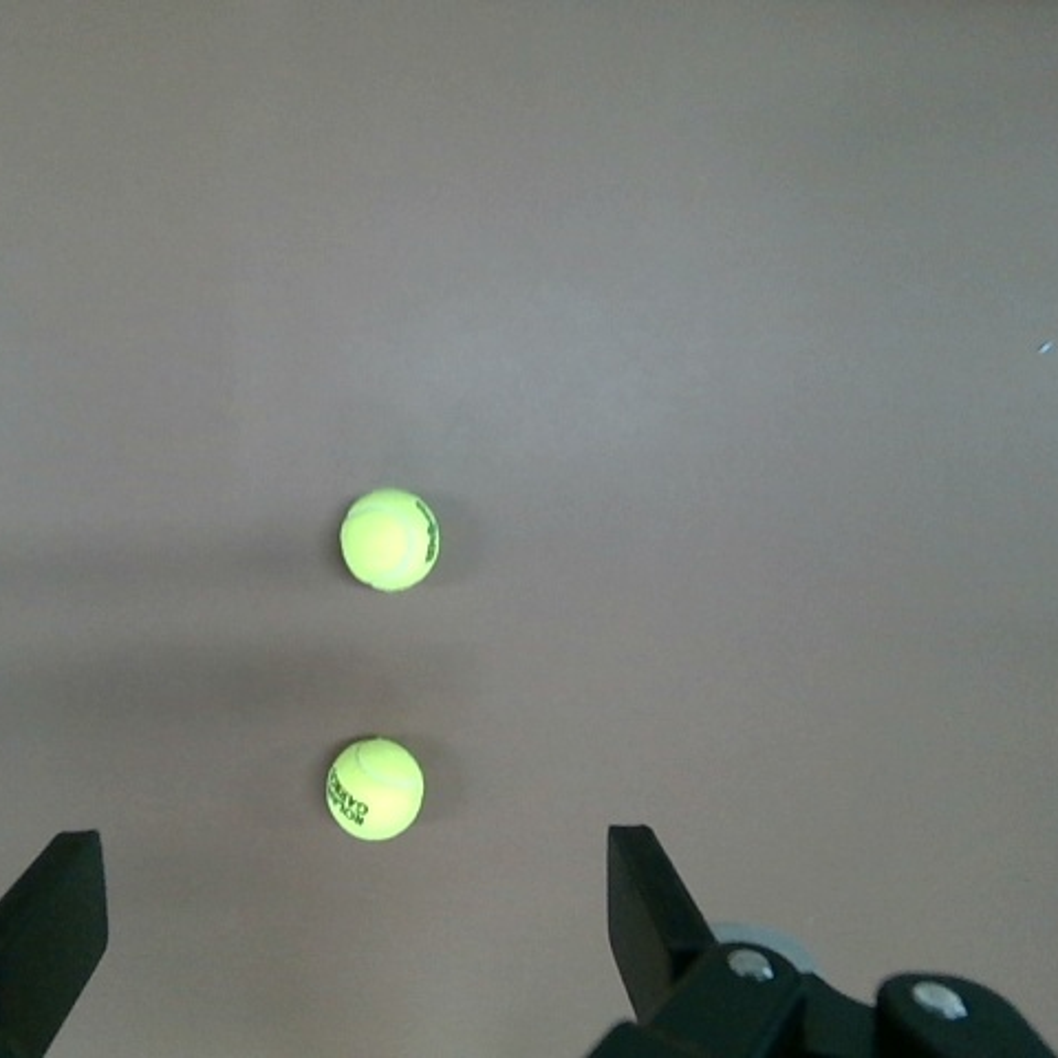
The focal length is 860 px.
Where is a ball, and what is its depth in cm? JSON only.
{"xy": [375, 776], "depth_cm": 57.5}
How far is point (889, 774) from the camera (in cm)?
64.0
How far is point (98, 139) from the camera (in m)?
0.578
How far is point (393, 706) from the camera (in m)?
0.626
